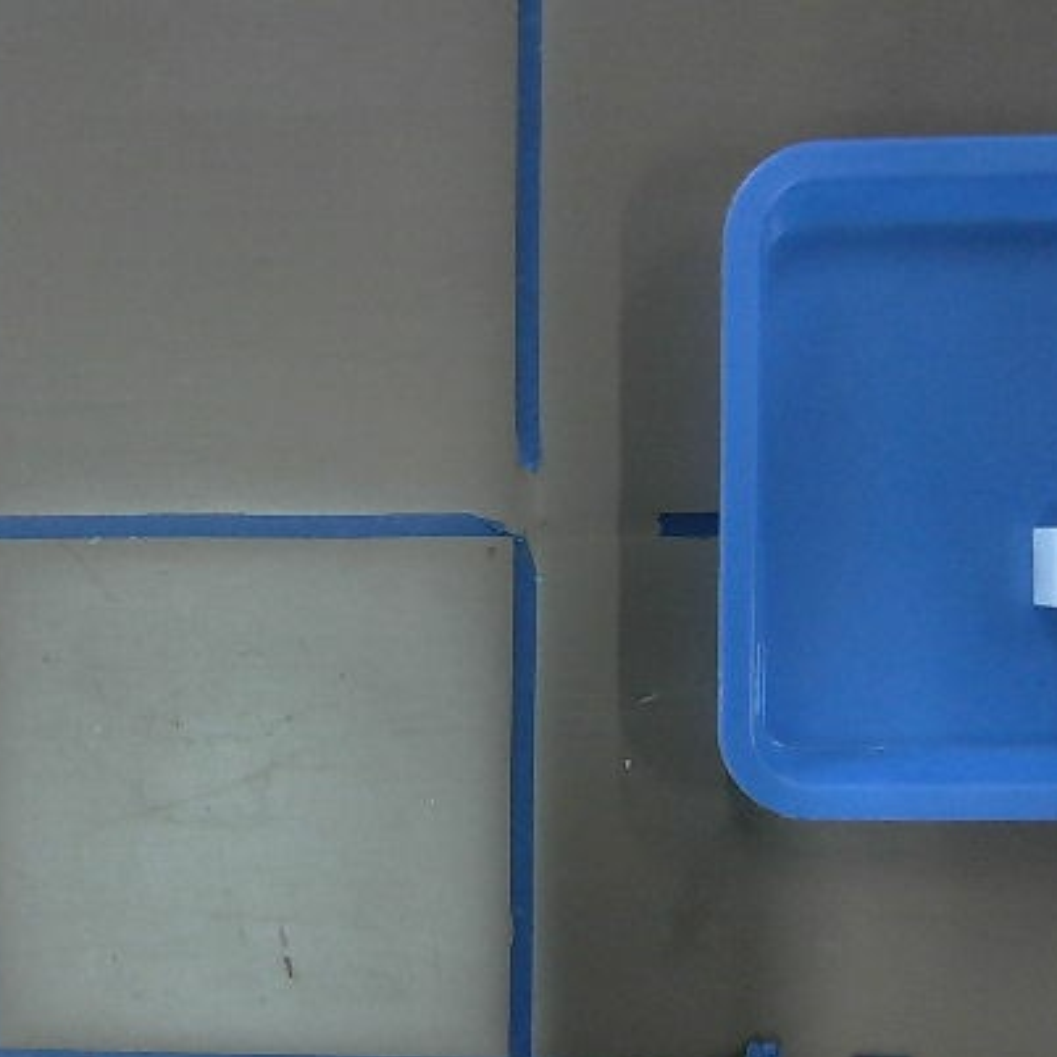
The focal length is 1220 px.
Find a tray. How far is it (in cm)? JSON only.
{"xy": [750, 524], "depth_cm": 48.5}
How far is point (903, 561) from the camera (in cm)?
51.2
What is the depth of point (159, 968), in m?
0.548
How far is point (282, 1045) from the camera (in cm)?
54.7
